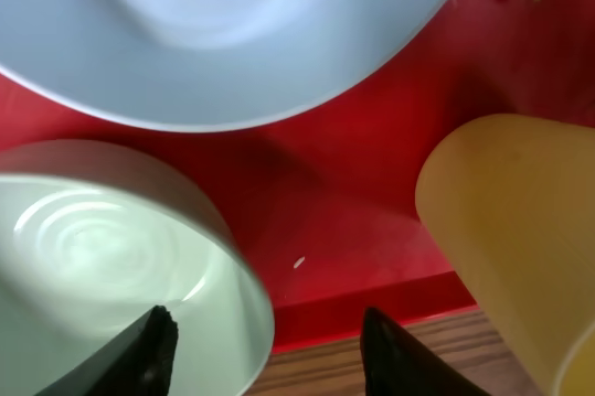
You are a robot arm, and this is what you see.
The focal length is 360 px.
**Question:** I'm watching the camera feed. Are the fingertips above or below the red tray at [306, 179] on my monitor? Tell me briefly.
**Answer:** The fingertips appear below the red tray at [306, 179] in the photo.

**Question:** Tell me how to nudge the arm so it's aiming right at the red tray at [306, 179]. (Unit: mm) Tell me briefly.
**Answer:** Adjust 15 mm to the right and 17 mm up.

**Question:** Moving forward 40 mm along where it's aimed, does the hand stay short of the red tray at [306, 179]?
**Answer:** Yes.

